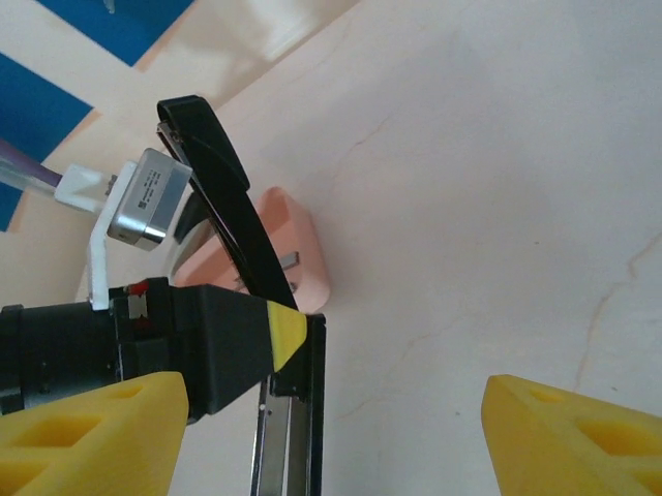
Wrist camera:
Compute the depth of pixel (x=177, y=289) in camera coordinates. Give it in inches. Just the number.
7.1

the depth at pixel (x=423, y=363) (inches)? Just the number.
10.9

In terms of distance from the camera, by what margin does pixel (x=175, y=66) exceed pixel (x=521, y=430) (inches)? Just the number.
21.0

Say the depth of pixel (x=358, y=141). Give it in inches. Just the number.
16.0

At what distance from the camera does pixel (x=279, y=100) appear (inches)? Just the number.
21.3

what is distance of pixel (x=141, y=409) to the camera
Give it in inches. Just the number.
2.9

